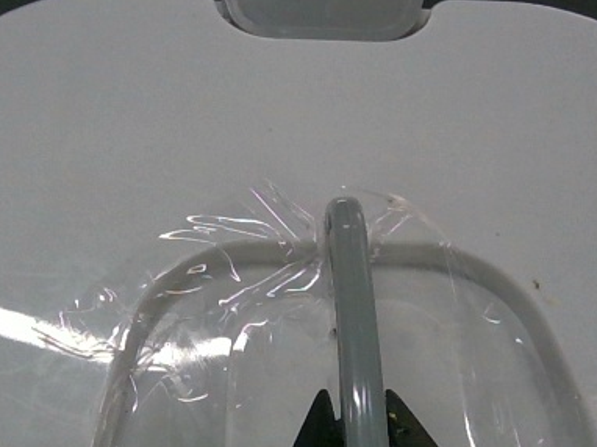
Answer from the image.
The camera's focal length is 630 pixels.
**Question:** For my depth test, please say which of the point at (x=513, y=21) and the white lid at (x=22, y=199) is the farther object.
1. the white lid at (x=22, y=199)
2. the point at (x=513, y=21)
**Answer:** 2

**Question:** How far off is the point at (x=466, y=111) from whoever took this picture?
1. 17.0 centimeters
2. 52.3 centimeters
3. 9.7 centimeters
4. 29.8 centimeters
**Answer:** 1

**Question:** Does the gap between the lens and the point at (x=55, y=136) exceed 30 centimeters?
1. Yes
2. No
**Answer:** 2

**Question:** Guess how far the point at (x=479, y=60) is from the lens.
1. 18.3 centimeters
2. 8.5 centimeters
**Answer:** 1

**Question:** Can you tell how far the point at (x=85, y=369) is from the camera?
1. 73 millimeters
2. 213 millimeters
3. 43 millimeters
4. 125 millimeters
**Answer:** 4

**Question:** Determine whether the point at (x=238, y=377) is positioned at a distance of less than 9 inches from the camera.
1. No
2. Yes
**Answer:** 2

